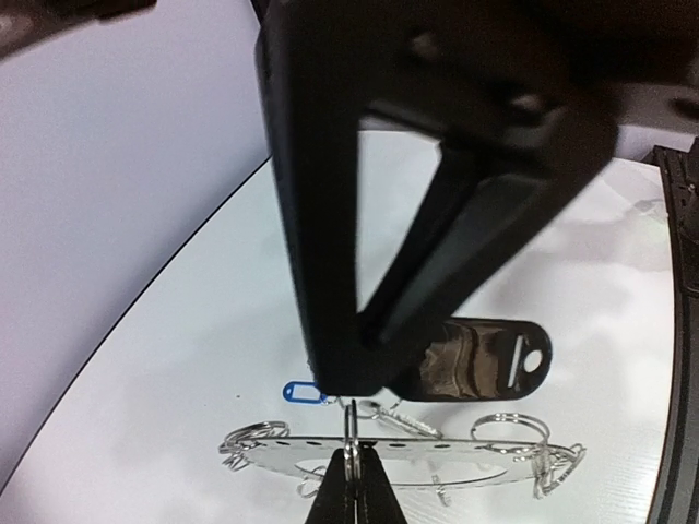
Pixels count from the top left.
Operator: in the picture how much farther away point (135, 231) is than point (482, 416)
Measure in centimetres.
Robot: 27.1cm.
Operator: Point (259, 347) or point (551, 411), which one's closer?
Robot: Point (551, 411).
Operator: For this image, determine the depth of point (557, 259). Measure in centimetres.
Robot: 37.8cm.
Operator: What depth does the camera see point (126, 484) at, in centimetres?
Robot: 33.0cm.
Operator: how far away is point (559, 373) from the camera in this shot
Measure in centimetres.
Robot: 29.3cm.
